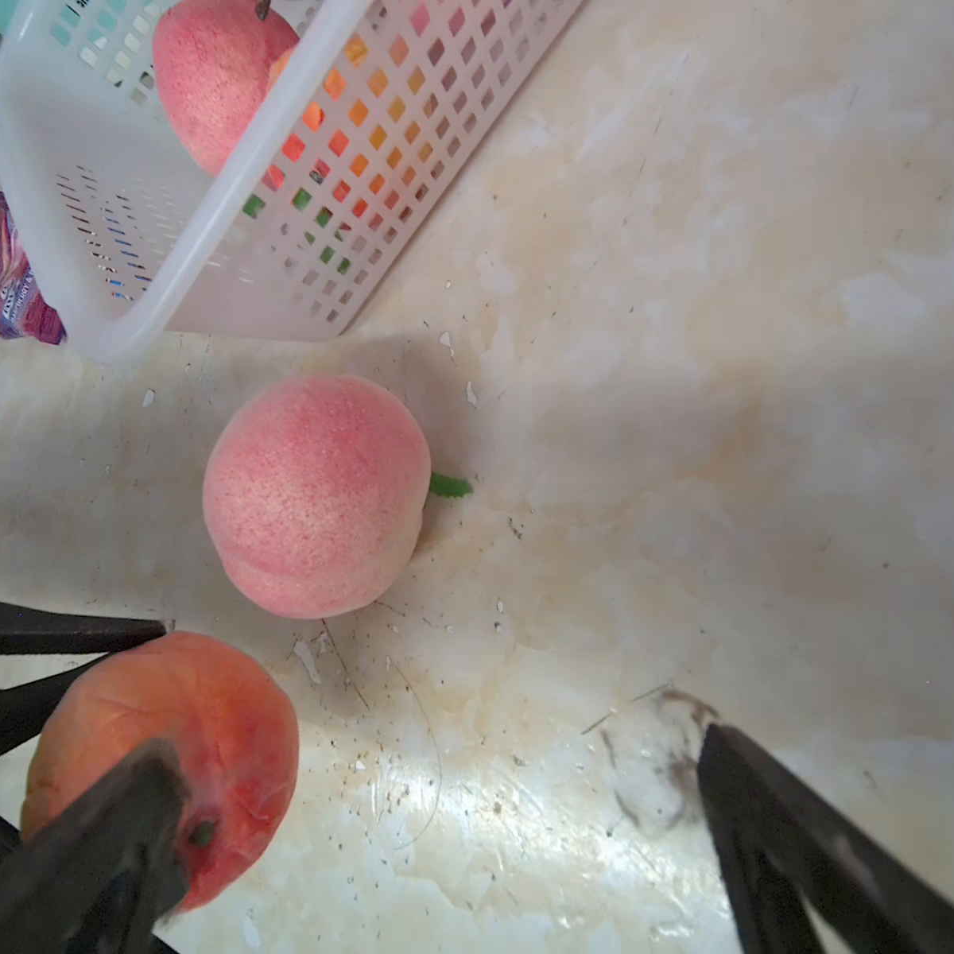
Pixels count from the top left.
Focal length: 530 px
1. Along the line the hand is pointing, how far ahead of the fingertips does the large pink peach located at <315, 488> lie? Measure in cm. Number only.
7.8
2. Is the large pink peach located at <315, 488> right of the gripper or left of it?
left
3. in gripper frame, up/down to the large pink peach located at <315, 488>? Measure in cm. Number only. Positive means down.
-0.9
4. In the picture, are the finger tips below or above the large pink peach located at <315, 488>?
below
